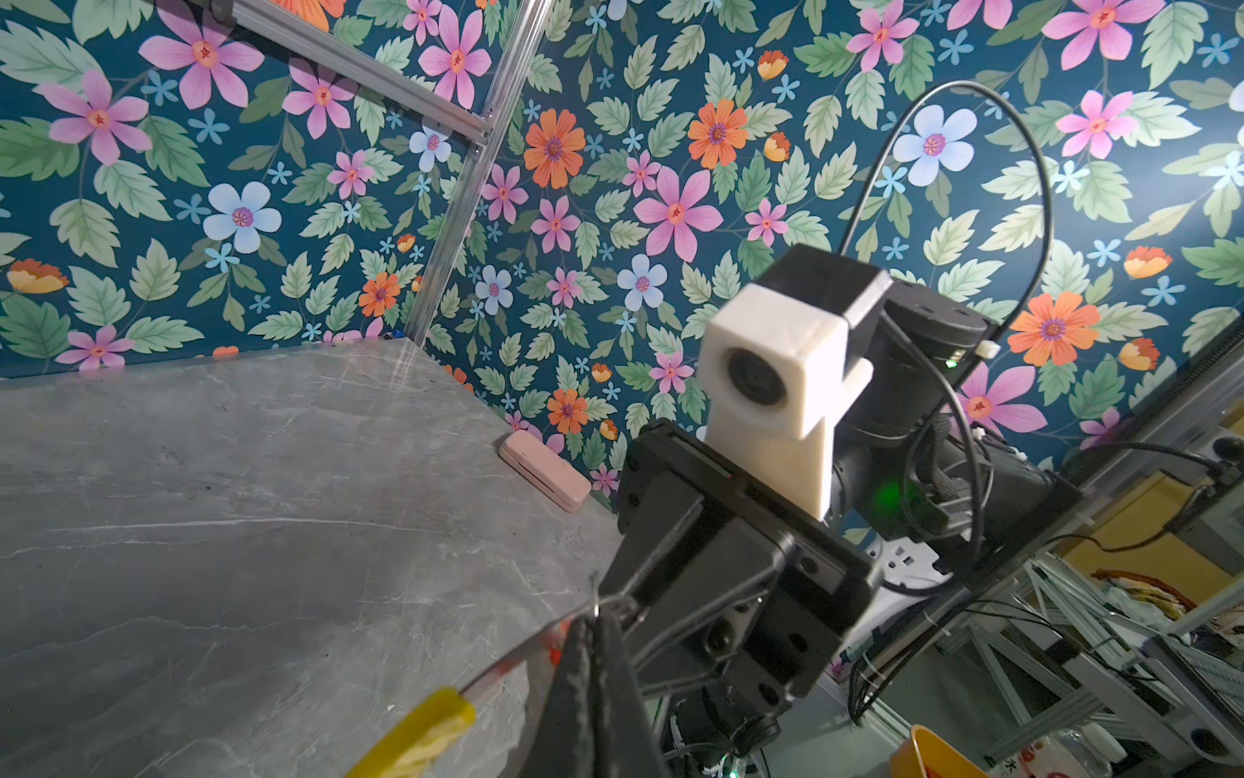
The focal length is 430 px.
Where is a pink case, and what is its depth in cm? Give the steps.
Position in the image: (554, 476)
Opposite edges: (507, 437), (583, 500)
Apparent size = sqrt((583 - 507)^2 + (500 - 437)^2) = 99 px
Real size: about 16.2 cm
Depth = focal length * real size / apparent size = 430 * 16.2 / 99 = 70.4 cm
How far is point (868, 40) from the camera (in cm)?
56.4
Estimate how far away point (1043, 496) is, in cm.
36.4
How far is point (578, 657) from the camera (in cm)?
7.9
